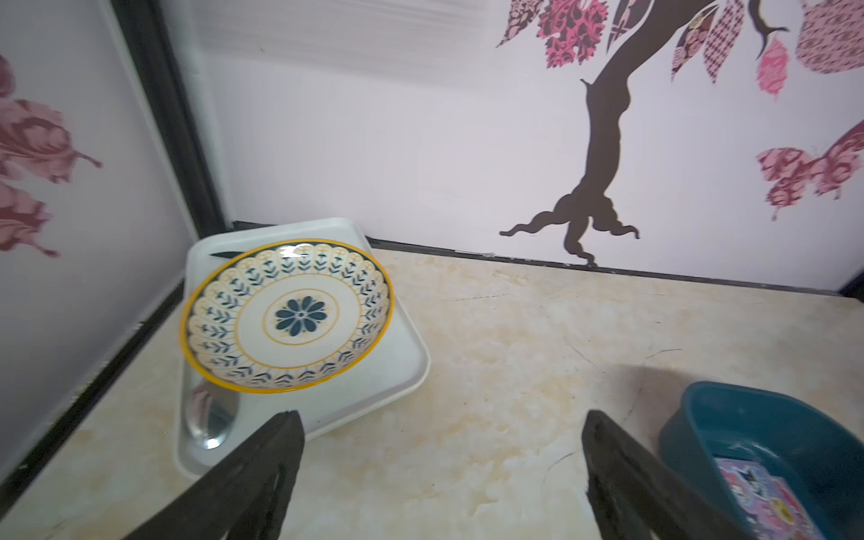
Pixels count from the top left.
Q1. Would the patterned plate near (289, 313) remain out ahead of the end effector after it moves 34 cm forward?
A1. No.

Q2. Is the gripper currently to the right of the spoon, so that it must move left?
A2. Yes.

Q3. Could you tell me how far to the left or right the white tray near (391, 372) is from the fingers? A rough figure will do.
A3. Left: 4 cm.

Q4. How far left or right should I steer the arm to line up with the patterned plate? A rough figure will do.
A4. Left: 16 cm.

